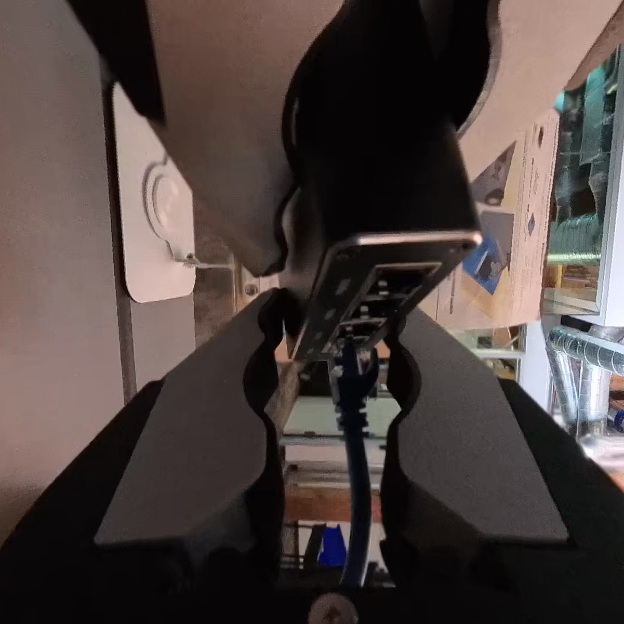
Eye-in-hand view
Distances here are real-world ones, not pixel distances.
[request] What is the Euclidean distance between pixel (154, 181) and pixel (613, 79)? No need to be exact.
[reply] Around 371 cm
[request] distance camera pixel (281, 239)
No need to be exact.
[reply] Around 10 cm
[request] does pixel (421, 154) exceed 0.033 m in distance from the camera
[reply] Yes
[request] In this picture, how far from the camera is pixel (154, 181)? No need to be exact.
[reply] Around 49 cm
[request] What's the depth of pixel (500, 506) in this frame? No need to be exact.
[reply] Around 6 cm
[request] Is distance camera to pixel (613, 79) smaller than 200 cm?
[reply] No
